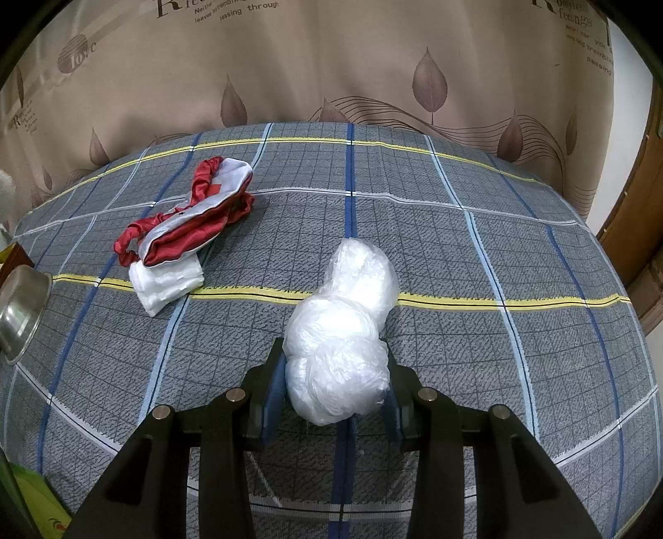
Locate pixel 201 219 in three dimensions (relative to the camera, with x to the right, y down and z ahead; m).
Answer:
(-0.080, -0.039, 0.142)

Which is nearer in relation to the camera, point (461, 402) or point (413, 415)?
point (413, 415)

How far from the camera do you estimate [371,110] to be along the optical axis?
0.284 m

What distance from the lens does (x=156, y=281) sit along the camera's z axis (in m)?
0.124

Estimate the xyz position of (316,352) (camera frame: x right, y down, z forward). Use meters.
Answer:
(-0.005, 0.027, 0.092)

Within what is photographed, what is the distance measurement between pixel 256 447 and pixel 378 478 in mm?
59

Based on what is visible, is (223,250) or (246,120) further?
(246,120)

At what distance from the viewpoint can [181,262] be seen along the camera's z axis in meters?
0.135

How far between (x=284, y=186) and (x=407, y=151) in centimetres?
15.6

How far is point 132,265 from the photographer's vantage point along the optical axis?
126 millimetres

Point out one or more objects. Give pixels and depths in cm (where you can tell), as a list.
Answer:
- beige leaf-print curtain (332, 62): 23.1 cm
- steel bowl (21, 315)
- crumpled white plastic bag (344, 344): 9.0 cm
- plaid bed cover (456, 232): 18.2 cm

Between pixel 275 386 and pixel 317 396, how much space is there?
0.015 m

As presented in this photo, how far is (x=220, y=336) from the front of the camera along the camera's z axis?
0.126 m

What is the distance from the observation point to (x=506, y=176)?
0.859 feet

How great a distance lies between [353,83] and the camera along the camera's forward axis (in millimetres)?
254

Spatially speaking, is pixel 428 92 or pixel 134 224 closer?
pixel 134 224

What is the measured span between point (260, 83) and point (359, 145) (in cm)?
15.5

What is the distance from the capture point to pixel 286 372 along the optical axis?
0.306 ft
